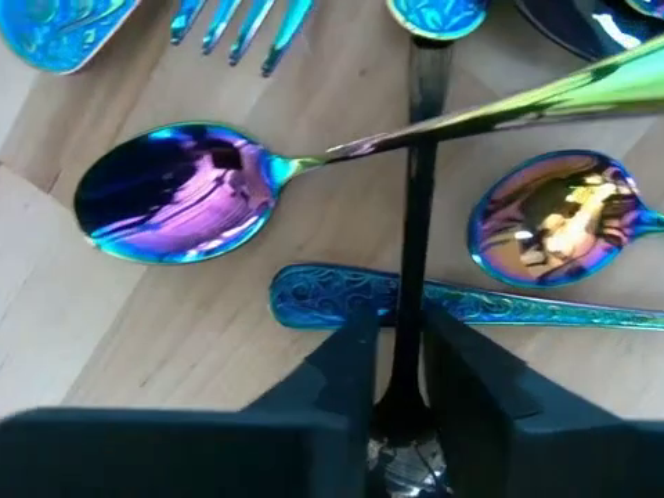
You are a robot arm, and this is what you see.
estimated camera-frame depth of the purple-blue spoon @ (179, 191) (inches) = 3.8
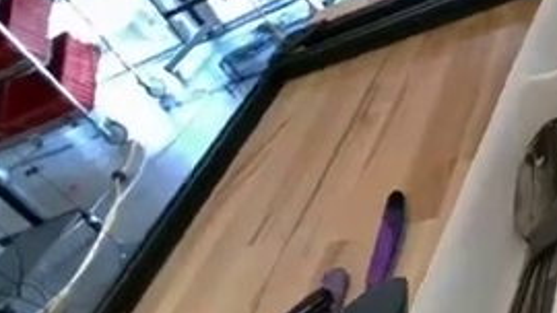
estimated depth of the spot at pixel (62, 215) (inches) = 122.1
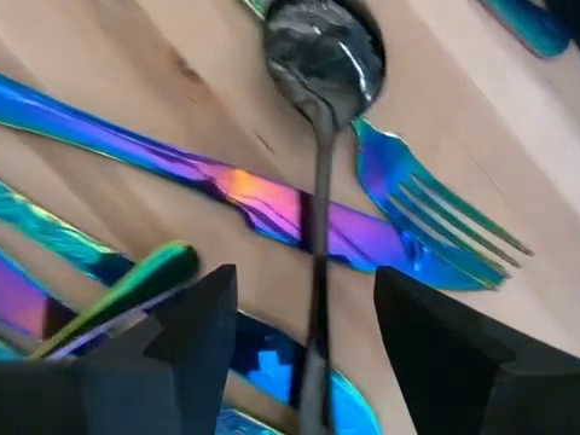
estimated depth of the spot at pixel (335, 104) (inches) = 5.5
